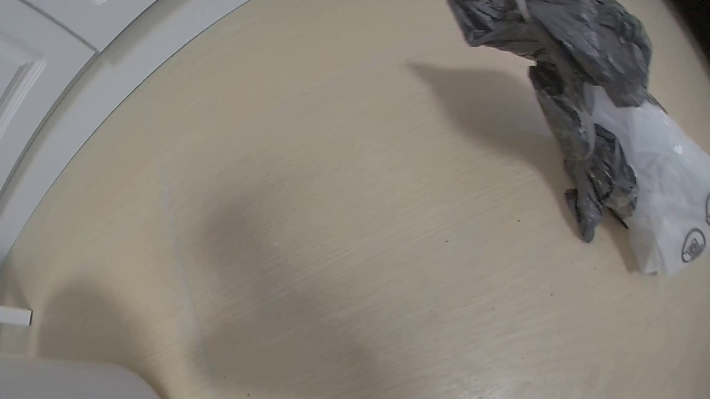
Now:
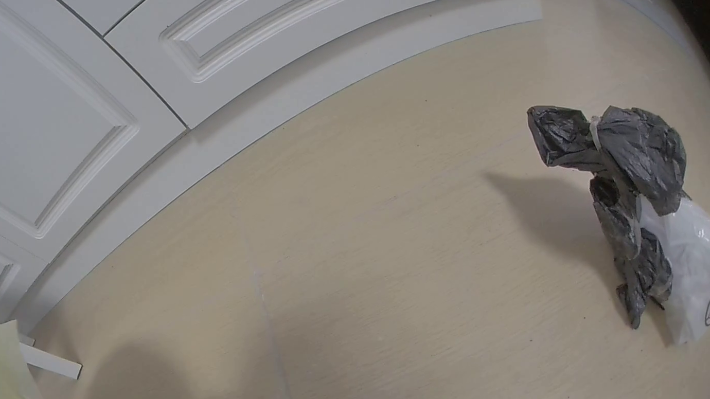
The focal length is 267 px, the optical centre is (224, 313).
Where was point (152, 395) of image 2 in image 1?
[87, 326]
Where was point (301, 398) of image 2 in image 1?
[204, 310]
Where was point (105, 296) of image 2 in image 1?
[44, 239]
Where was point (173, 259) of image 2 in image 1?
[97, 189]
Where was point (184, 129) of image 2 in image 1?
[94, 53]
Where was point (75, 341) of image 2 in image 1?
[24, 288]
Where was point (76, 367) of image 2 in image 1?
[28, 313]
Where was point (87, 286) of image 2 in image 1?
[29, 232]
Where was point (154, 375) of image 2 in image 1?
[87, 306]
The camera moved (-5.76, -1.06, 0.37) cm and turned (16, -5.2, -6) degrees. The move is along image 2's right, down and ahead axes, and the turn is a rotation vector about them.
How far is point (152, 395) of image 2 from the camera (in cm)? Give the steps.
In image 1: (87, 326)
Lens distortion: too large to triangulate
Depth ≈ 28.9 cm
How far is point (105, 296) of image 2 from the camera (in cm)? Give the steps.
In image 1: (44, 239)
Lens distortion: too large to triangulate
Depth ≈ 46.7 cm
